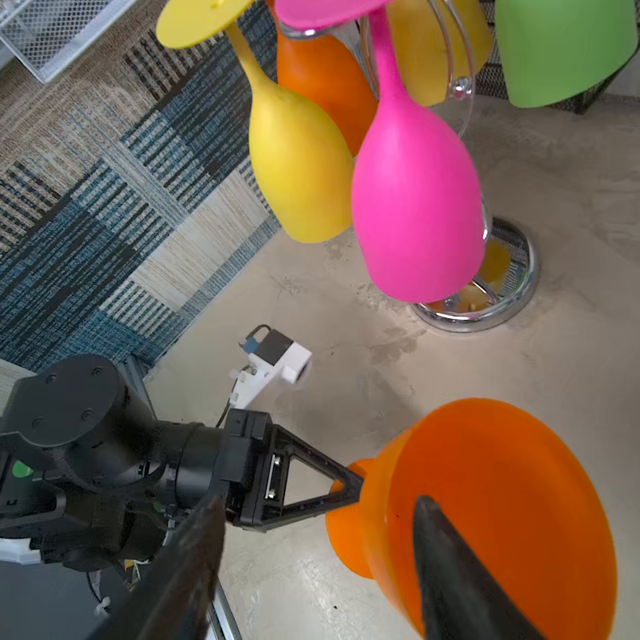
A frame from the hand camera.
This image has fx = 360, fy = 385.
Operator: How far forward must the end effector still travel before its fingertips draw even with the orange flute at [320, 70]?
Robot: about 30.6 centimeters
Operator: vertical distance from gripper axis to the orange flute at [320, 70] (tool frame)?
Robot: up by 12.7 centimeters
